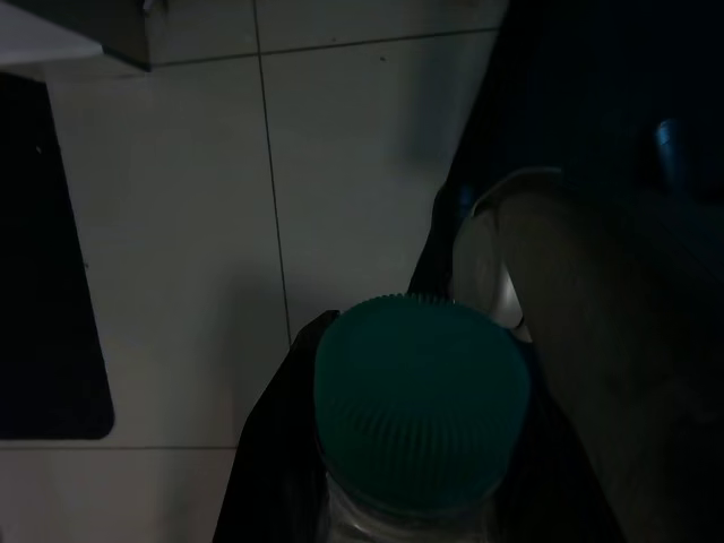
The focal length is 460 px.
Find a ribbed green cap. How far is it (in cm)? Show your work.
Position in the image: (423, 384)
Endpoints: (402, 511), (433, 301)
Span in the image = sqrt((433 - 402)^2 + (511 - 301)^2) = 212 px
Actual span ≈ 3.2 cm
Depth = focal length * actual span / span in the image = 460 * 3.2 / 212 = 6.9 cm
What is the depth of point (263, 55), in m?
0.599
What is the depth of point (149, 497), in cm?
80.1
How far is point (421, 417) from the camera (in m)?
0.061
